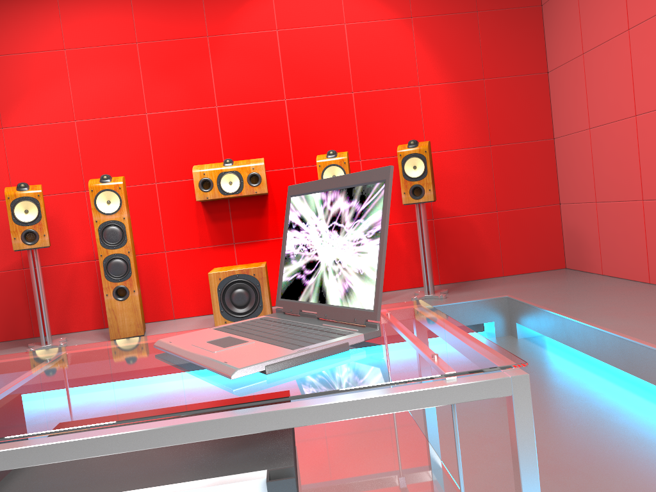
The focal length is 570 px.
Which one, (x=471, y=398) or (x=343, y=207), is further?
(x=343, y=207)

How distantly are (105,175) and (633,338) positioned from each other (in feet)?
9.94

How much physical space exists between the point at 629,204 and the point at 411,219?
145 centimetres

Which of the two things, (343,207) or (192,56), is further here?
(192,56)

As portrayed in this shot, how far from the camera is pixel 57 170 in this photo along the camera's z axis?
4.04 m

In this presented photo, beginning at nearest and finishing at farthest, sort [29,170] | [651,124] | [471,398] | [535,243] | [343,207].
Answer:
[471,398]
[343,207]
[651,124]
[29,170]
[535,243]

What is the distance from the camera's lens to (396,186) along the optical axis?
13.9 feet

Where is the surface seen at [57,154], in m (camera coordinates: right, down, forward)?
(-1.92, -0.65, 4.03)

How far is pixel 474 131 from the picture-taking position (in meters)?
4.28

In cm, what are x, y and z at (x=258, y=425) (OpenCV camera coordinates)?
(-9, 22, 70)

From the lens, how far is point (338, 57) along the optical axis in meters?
4.16

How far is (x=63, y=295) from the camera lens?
13.4ft

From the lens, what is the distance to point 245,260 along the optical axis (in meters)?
4.18

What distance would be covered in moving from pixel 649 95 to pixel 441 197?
5.00 ft

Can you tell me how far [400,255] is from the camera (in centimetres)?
428

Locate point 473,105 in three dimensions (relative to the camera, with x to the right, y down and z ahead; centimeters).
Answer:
(109, -106, 427)

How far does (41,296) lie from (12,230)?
0.45 m

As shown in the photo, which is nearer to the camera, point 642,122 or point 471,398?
point 471,398

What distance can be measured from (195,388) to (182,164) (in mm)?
3523

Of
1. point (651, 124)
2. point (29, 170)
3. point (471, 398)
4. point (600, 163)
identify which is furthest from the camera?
point (29, 170)

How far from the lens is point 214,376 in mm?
836

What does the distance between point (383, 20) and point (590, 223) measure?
2.08 meters

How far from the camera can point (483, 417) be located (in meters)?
2.32
